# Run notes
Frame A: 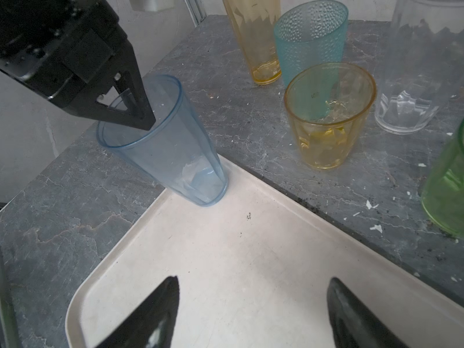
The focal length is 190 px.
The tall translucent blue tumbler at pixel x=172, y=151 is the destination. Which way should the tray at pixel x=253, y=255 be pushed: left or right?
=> Left.
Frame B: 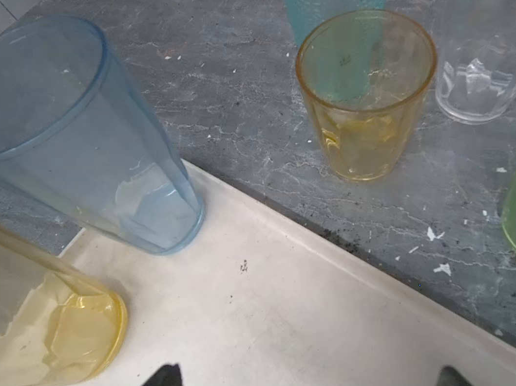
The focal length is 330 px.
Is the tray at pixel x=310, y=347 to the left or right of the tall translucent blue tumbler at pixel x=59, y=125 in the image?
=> Right.
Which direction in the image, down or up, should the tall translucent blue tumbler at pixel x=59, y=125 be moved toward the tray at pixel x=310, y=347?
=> Down.
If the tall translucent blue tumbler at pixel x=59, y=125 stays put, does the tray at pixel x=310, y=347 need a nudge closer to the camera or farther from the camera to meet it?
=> Closer.
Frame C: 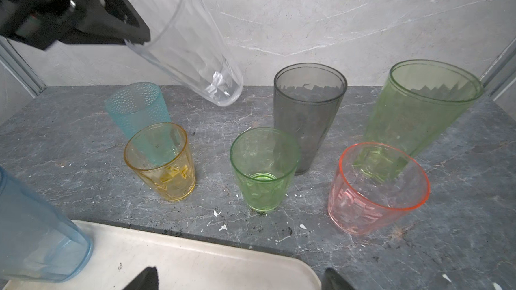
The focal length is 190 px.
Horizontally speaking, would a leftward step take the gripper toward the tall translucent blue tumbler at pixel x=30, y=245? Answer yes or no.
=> Yes.
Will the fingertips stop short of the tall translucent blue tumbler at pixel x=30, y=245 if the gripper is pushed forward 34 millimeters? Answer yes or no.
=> Yes.
